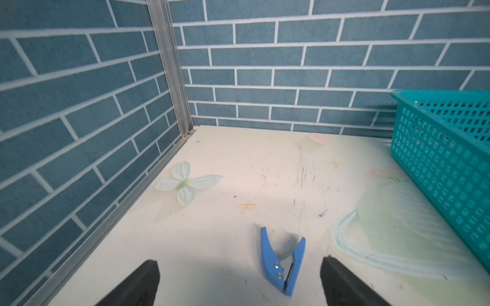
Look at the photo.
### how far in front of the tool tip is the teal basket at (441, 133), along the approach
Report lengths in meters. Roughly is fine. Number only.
0.15

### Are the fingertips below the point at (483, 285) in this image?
no

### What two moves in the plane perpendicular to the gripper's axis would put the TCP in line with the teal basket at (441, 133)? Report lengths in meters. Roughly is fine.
right: 0.26, up: 0.02

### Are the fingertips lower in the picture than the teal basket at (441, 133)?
yes

